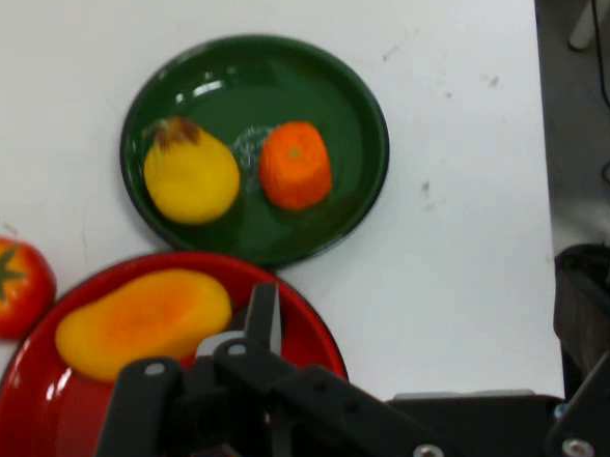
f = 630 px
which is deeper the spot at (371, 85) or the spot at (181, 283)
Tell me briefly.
I think the spot at (371, 85).

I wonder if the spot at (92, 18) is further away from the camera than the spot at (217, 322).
yes

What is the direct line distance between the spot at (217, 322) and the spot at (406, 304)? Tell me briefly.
They're about 153 mm apart.

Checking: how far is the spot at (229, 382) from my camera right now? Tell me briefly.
Its depth is about 131 mm.

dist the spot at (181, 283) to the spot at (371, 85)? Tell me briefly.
About 270 mm apart.

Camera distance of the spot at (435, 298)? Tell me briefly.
Somewhere near 505 mm.

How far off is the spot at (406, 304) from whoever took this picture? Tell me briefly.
About 502 mm.

